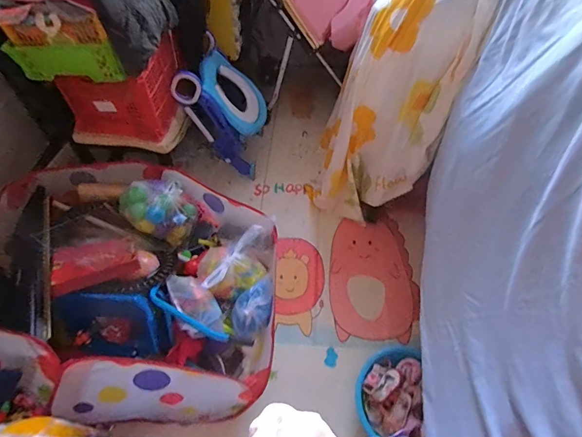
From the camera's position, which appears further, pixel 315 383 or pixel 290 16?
pixel 290 16

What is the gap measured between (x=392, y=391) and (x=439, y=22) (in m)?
1.29

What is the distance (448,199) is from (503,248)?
0.28 metres

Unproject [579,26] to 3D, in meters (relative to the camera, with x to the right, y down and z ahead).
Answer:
(0.661, -0.439, 0.832)

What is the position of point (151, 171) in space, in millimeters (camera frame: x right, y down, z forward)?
(-616, -205, 1606)

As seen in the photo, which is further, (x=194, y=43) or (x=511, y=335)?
(x=194, y=43)

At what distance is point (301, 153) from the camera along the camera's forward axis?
7.631 ft

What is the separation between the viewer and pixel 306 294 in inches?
65.60

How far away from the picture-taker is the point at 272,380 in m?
1.46

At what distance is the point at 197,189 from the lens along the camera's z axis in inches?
61.44

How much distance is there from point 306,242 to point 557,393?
1210mm

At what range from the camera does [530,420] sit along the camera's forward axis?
2.568ft

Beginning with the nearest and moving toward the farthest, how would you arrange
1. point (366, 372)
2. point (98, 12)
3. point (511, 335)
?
point (511, 335), point (98, 12), point (366, 372)

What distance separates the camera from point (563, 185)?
0.78 m

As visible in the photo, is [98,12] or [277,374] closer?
[98,12]

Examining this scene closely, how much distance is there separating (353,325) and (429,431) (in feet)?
1.87

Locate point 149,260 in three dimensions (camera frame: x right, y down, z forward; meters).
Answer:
(-0.549, 0.166, 1.406)

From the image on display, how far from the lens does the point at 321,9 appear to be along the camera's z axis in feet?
5.74

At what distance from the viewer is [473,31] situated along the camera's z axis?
45.97 inches

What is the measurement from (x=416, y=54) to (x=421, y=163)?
0.41 m

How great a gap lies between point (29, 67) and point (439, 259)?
1585mm

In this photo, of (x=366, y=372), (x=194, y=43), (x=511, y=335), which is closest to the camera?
(x=511, y=335)

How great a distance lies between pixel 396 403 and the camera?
4.198 ft
